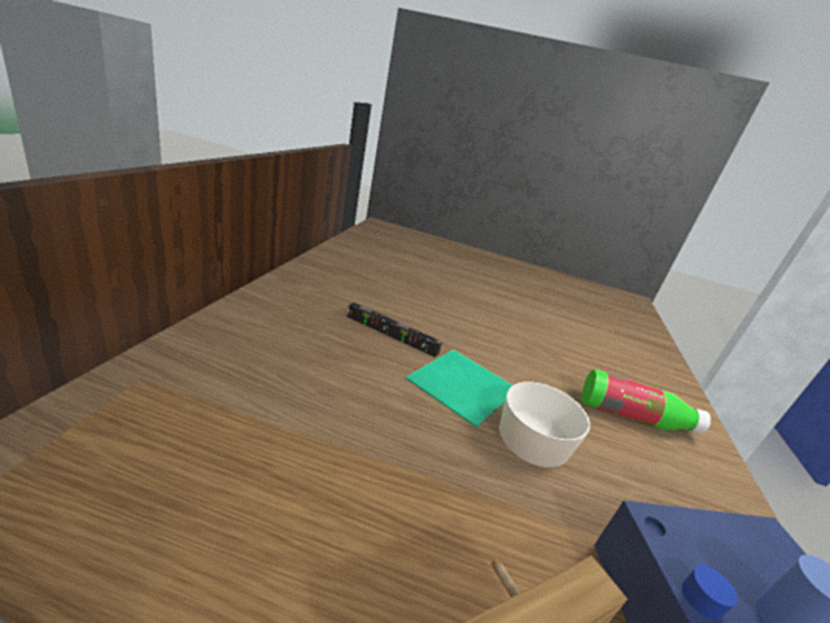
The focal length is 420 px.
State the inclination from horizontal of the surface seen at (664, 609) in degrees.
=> 90
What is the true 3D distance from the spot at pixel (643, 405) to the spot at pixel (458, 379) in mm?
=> 236
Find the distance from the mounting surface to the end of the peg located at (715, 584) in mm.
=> 17
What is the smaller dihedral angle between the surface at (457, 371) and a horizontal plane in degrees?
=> 0
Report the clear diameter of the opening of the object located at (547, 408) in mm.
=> 90
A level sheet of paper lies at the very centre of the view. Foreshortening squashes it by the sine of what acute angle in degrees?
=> 27
